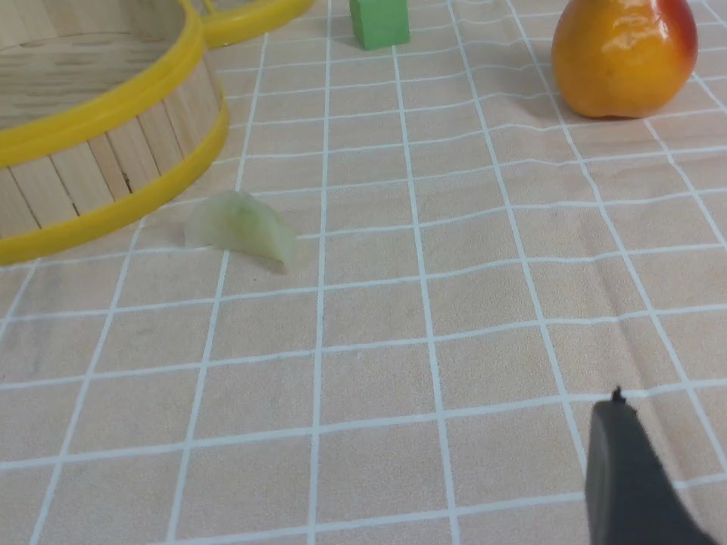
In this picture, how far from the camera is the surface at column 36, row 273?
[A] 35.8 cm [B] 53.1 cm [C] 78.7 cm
[A] 35.8 cm
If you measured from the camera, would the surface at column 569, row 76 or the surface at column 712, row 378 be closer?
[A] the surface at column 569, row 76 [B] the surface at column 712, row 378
[B] the surface at column 712, row 378
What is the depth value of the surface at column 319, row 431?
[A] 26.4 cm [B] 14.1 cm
[A] 26.4 cm
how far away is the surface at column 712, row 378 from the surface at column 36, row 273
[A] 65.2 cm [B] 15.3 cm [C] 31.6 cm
[C] 31.6 cm
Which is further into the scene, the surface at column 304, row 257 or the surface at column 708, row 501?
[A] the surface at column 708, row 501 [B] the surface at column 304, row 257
[B] the surface at column 304, row 257
